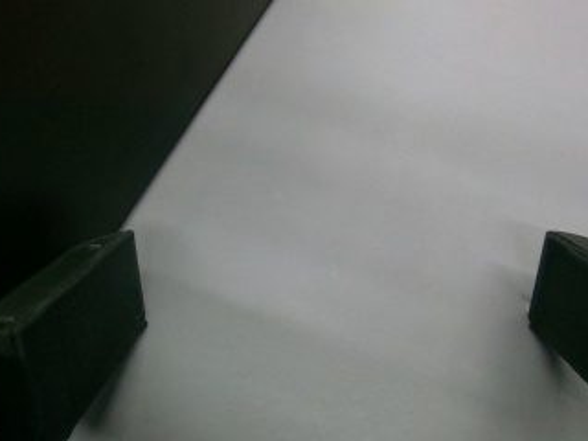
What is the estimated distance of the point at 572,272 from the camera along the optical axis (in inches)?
2.89

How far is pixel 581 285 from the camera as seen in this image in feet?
0.235

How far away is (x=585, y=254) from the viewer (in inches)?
2.79

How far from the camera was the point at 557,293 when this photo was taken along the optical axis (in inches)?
3.06
